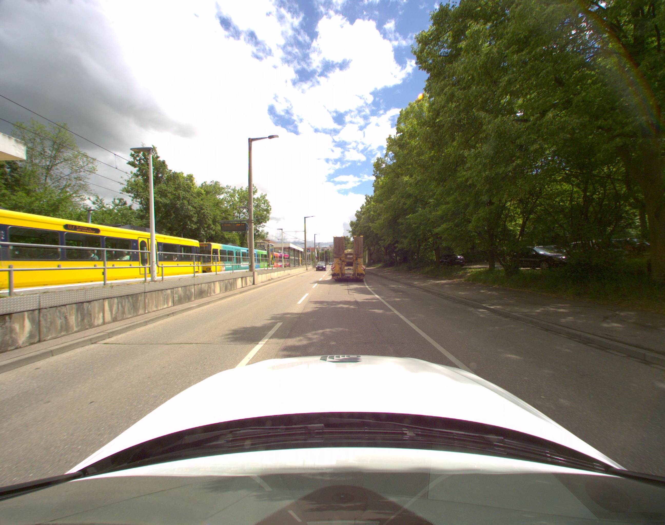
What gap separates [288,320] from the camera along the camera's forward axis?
6.57 m

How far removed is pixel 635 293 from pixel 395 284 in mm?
10306

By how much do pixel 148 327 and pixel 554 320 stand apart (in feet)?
31.0

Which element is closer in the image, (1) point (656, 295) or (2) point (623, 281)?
(1) point (656, 295)

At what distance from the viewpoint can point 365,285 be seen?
1631cm

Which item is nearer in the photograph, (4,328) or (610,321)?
(4,328)

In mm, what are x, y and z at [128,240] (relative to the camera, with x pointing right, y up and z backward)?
(-10996, 1082, -13095)

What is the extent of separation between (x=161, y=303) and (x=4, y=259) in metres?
5.70

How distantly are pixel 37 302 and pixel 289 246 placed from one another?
2451 cm

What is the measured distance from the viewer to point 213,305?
8900mm

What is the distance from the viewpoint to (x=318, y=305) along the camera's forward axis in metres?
8.82

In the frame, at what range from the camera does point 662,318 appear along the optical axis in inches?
212

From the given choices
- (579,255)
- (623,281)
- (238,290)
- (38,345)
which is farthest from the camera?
(238,290)

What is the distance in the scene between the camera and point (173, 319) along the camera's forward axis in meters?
6.75

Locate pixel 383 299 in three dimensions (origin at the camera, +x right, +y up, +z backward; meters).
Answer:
(1.90, -1.54, -10.14)

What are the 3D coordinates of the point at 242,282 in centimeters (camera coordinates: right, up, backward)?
(-536, -118, -1415)

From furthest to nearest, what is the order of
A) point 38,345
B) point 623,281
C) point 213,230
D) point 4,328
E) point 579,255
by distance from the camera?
point 213,230
point 579,255
point 623,281
point 38,345
point 4,328

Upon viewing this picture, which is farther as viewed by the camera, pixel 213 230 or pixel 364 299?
pixel 213 230

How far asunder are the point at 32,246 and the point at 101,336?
199 cm

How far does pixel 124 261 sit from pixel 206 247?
9423mm

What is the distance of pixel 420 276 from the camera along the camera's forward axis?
21.0 metres

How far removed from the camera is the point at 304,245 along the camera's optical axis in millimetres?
44731

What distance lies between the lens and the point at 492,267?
48.5 ft
